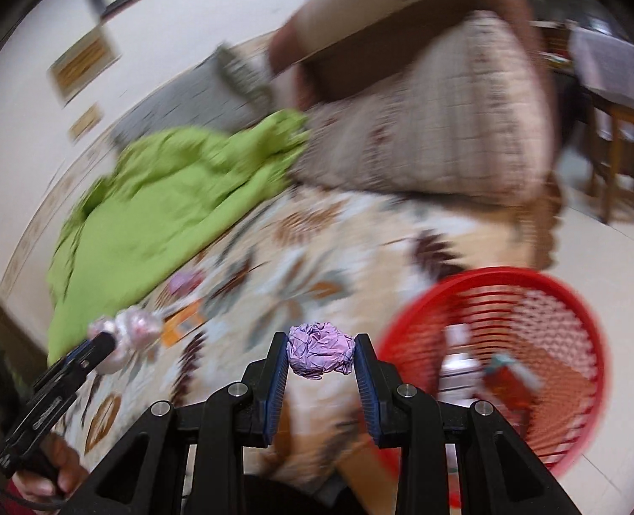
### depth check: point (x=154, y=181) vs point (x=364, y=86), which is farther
Point (x=154, y=181).

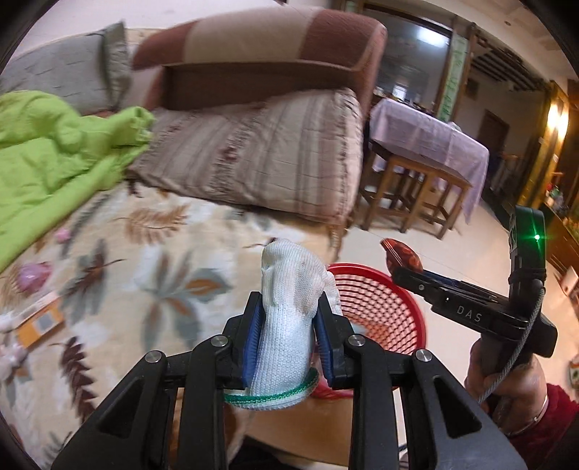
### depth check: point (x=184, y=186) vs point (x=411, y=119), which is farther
Point (x=411, y=119).

